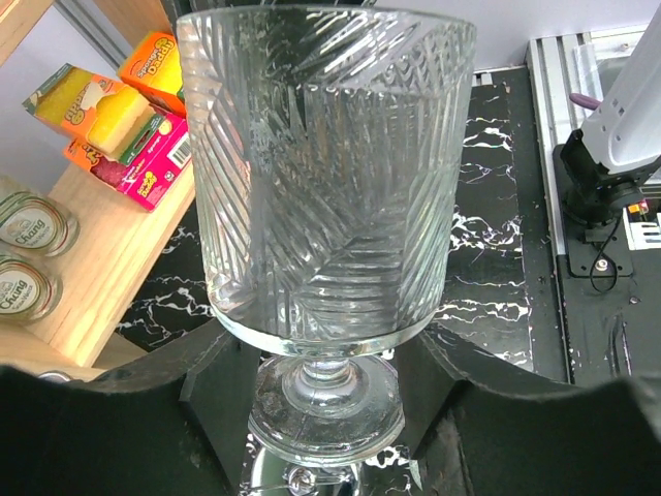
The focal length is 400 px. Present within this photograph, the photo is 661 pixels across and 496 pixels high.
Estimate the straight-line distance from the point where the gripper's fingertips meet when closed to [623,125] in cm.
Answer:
37.1

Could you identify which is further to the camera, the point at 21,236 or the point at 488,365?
the point at 21,236

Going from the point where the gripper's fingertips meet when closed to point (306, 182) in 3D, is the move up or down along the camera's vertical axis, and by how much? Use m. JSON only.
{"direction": "up", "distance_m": 0.032}

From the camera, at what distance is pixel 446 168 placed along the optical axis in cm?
8.4

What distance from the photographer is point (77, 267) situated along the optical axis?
45.7cm

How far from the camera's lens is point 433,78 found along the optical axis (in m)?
0.073

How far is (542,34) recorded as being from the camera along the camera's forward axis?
65.4 centimetres

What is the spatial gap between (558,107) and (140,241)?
0.617 meters

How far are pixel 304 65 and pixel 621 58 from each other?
752mm

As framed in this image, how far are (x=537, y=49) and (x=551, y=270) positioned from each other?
382 mm

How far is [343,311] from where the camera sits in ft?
0.290

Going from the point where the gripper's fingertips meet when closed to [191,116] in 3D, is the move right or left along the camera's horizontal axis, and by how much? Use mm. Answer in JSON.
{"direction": "left", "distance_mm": 29}

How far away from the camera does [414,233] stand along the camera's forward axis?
0.279ft

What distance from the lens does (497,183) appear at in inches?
23.27

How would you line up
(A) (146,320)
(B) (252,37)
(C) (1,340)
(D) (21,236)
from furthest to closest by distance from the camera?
(A) (146,320) > (D) (21,236) > (C) (1,340) > (B) (252,37)

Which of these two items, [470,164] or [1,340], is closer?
[1,340]

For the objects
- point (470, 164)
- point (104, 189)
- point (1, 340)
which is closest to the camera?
point (1, 340)

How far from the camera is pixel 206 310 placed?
0.639m

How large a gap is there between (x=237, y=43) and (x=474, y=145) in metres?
0.617

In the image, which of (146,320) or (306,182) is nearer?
(306,182)

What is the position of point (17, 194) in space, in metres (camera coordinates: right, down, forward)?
(-0.318, -0.057, 0.401)

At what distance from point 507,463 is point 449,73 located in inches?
2.56

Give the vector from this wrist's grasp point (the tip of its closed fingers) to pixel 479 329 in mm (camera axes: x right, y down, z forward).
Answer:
(195, 82, 374)

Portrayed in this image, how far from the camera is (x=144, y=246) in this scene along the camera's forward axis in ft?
1.454

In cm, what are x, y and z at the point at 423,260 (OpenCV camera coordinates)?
(2.1, 0.2, 9.0)

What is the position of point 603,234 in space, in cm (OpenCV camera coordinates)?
(34.8, -2.3, 51.1)

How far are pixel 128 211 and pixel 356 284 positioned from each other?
45.5 cm
